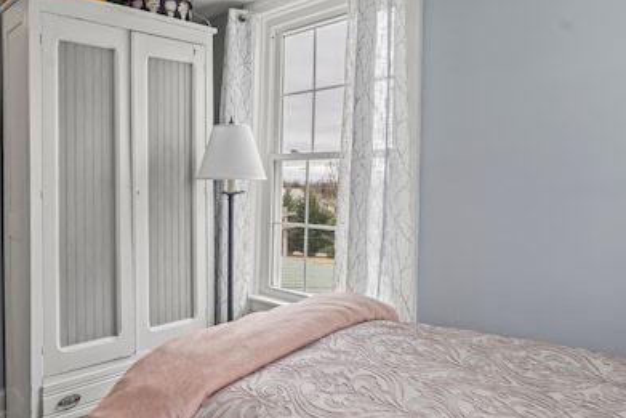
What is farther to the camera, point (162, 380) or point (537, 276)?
point (537, 276)

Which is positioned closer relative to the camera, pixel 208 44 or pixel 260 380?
pixel 260 380

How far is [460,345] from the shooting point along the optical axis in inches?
62.3

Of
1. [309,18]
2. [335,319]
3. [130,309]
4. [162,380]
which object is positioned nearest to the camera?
[162,380]

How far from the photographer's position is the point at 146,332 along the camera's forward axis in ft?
8.10

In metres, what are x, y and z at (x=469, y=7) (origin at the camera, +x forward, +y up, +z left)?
(2.14, 0.86, -0.65)

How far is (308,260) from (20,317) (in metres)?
1.56

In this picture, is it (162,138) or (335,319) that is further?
(162,138)

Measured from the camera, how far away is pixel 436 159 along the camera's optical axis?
2.24 meters

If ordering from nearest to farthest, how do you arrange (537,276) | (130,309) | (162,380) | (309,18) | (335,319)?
(162,380)
(335,319)
(537,276)
(130,309)
(309,18)

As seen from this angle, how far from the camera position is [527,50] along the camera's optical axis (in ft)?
6.57

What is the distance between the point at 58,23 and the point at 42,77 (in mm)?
271

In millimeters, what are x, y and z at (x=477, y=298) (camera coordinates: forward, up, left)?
(2136, -375, -677)

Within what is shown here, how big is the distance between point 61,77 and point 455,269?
1991mm

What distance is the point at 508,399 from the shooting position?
1203 millimetres

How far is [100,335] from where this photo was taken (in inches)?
90.5

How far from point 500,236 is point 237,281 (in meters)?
1.54

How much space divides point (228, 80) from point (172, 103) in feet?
1.62

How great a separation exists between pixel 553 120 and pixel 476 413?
1262 mm

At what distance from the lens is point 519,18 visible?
2.02m

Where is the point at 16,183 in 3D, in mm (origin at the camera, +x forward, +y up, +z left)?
(2179, 124, 1440)

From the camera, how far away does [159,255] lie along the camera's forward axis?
253 cm

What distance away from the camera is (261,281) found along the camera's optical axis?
3054mm
